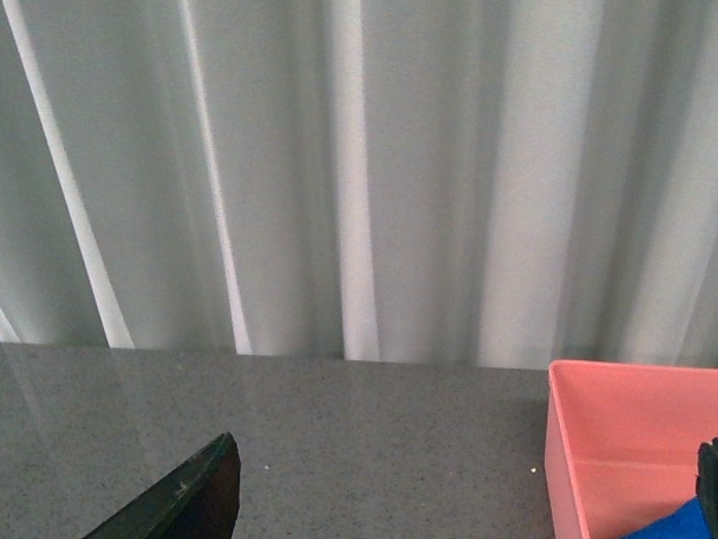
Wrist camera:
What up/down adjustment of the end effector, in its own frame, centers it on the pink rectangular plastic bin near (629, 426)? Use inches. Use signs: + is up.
-10.2
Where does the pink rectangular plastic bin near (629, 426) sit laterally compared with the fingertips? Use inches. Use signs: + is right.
7.4
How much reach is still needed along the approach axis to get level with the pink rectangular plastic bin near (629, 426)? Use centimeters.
31.5
